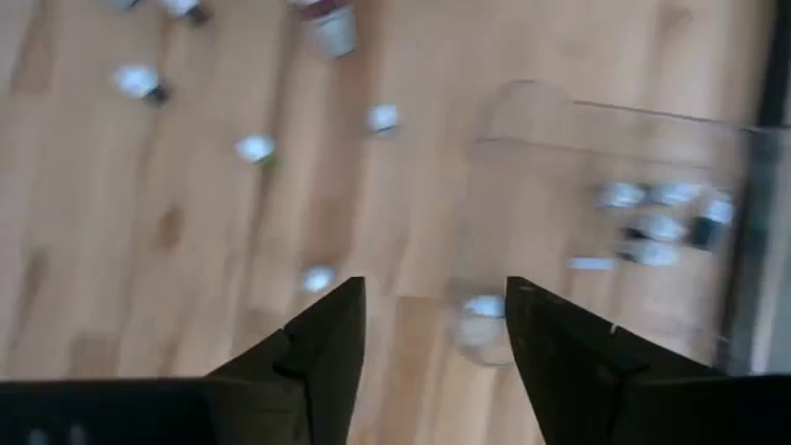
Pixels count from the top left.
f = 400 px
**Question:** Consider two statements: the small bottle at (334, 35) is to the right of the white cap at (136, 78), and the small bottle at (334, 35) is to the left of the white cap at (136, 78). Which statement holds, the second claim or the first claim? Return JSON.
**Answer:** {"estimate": "the first claim"}

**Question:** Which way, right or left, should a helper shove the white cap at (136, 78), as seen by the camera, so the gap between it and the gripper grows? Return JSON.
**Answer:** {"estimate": "left"}

